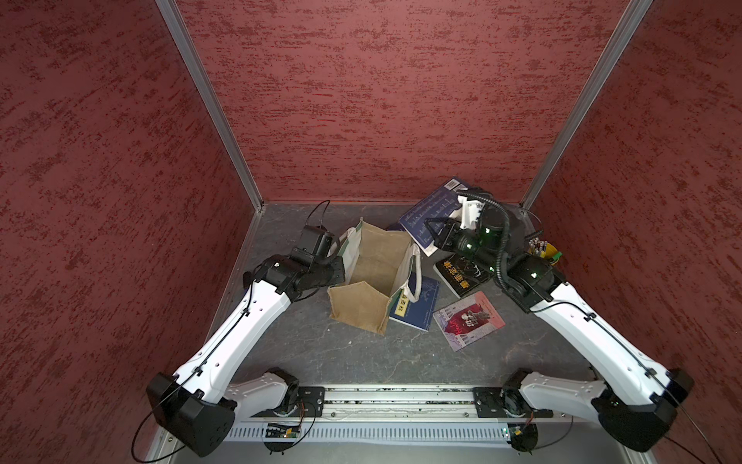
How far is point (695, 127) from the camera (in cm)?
60.1
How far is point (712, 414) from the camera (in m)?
0.570
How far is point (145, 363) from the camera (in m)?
0.672
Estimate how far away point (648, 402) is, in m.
0.383
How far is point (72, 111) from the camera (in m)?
0.508
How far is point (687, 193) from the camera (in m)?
0.615
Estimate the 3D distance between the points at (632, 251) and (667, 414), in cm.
51.6
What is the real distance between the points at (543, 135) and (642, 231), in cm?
45.9
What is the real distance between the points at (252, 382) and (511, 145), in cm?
108.5
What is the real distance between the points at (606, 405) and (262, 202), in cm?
127.2
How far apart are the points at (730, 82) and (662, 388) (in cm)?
60.5
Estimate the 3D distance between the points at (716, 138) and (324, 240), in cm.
82.1
